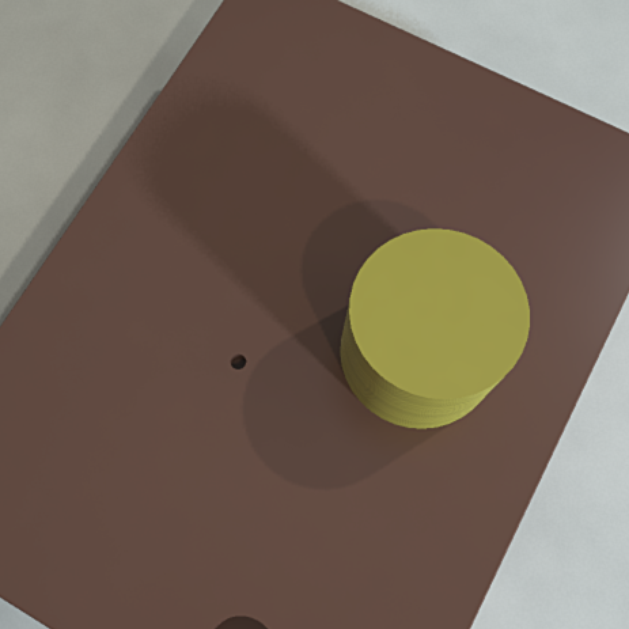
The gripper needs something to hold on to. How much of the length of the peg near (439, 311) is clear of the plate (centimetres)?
3.8 centimetres
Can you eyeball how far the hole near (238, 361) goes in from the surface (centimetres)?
0.5 centimetres
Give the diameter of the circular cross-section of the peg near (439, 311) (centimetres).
4.5 centimetres
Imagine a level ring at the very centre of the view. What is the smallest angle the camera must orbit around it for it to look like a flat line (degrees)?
72°
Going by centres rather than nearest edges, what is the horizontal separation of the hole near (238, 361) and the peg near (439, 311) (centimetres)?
5.3 centimetres
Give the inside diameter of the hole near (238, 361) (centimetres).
0.5 centimetres
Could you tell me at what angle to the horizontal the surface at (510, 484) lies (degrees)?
0°
